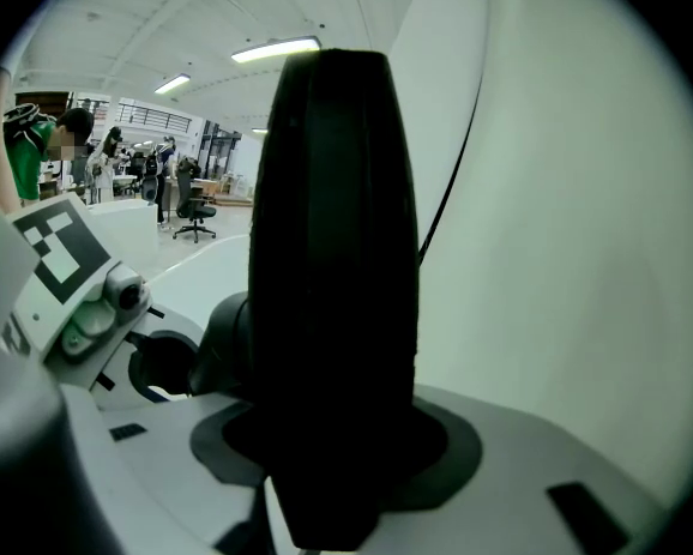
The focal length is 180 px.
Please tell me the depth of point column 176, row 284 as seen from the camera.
Around 628 mm
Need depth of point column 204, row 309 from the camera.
Around 786 mm
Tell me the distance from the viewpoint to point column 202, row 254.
Around 769 mm
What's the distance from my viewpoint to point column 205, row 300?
Around 790 mm
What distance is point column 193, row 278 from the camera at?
Around 720 mm
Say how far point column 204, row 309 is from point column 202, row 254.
Around 289 mm
